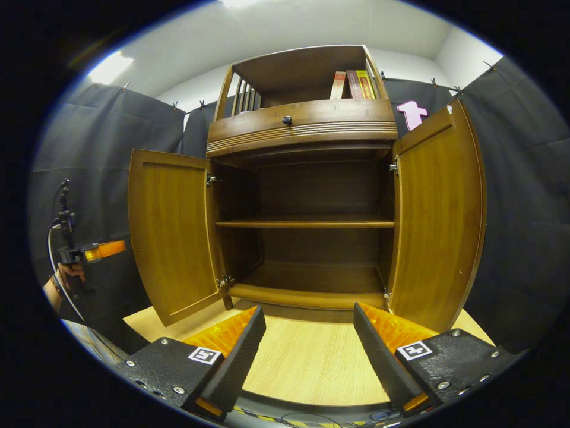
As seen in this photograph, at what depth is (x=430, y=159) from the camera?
238mm

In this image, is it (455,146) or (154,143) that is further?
(154,143)

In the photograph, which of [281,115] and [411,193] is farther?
[281,115]

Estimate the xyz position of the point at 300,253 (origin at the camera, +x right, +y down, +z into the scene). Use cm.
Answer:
(7.1, 21.6, 89.6)

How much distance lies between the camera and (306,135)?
1.539 ft

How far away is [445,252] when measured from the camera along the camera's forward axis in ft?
0.653

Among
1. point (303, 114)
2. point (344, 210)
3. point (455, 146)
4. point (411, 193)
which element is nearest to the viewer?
point (455, 146)

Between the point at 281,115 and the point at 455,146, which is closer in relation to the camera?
the point at 455,146

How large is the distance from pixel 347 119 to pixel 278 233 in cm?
66.2

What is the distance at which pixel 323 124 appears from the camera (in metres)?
0.454

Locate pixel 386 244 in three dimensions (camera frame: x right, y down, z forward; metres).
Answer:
(0.354, 0.118, 0.588)

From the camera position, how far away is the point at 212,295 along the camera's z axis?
56.4 centimetres

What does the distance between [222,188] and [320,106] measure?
17.24 inches

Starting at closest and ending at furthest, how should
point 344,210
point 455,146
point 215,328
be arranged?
1. point 215,328
2. point 455,146
3. point 344,210

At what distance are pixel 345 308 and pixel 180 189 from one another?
633mm

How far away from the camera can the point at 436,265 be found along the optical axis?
0.221m

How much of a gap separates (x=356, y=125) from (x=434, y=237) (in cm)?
36.5

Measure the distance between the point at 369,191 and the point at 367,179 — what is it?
0.188 feet

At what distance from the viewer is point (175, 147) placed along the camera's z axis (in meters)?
1.148

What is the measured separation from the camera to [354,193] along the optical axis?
2.565 ft

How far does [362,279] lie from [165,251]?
70.6 centimetres

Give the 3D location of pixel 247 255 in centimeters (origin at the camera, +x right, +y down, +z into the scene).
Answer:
(-16.5, 20.6, 80.3)

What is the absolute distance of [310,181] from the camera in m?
0.841
